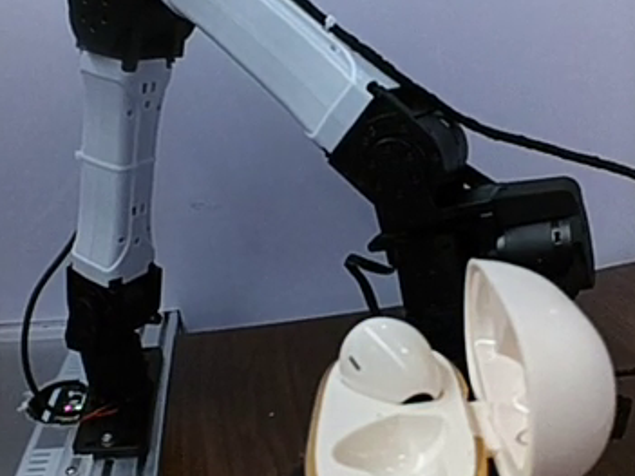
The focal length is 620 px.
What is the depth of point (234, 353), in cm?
64.9
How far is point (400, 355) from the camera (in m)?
0.083
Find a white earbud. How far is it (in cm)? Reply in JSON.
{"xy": [389, 364], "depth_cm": 8.2}
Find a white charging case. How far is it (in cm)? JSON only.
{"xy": [398, 473], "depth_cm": 6.8}
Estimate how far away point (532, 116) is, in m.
0.840
